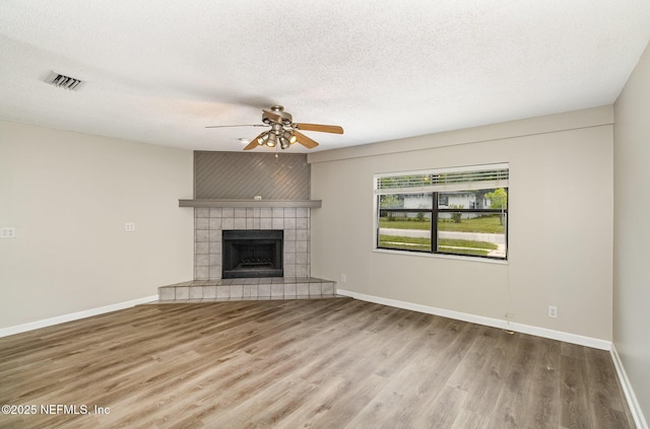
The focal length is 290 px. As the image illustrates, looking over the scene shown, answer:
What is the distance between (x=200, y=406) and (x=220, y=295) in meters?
2.76

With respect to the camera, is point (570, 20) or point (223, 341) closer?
point (570, 20)

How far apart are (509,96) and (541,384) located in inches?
96.0

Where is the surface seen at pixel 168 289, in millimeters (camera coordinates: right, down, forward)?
(-2461, 1179, 4605)

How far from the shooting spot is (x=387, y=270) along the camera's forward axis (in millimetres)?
4438

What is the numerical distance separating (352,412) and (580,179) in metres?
3.14

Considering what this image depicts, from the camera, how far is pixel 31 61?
2.02 meters

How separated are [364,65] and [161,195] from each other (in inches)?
155

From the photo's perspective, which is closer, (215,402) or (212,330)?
(215,402)

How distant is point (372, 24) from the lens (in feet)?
5.33

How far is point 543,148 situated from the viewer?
3.21 metres

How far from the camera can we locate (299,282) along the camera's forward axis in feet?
16.0

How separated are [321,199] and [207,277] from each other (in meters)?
2.38

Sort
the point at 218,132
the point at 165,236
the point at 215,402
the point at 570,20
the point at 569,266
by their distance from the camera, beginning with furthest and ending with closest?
1. the point at 165,236
2. the point at 218,132
3. the point at 569,266
4. the point at 215,402
5. the point at 570,20

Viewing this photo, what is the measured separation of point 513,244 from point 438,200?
42.7 inches

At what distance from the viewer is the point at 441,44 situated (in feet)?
5.93

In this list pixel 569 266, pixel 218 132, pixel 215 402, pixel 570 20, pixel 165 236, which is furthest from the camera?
pixel 165 236

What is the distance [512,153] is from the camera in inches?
134

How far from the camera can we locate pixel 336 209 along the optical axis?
5.00 m

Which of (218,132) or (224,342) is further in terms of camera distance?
(218,132)

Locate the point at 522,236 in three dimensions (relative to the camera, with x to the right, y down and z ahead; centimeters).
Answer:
(224, 25, 333)

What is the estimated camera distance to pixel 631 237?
2.16m

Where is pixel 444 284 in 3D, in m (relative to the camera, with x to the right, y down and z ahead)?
(1.59, 0.93, 3.91)
